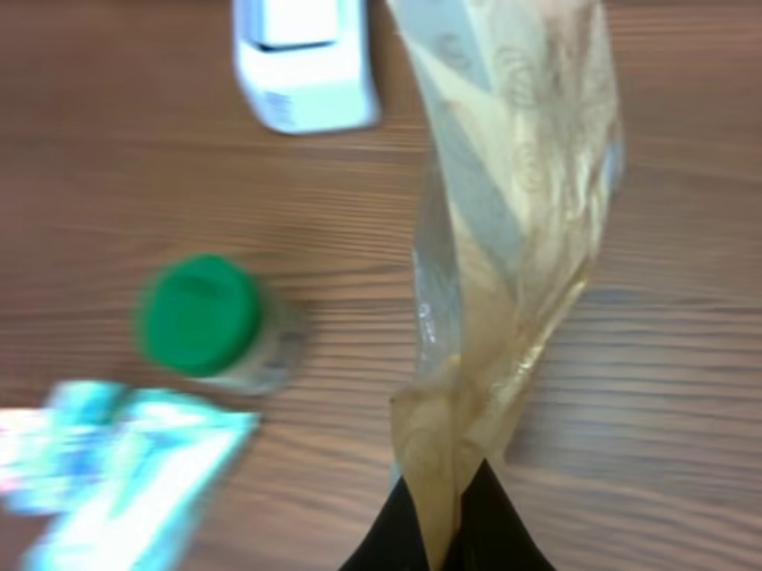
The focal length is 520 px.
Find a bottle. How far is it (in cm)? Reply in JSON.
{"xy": [218, 330], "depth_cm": 26.7}
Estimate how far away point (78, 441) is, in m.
0.30
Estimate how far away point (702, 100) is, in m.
0.37
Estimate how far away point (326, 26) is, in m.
0.36
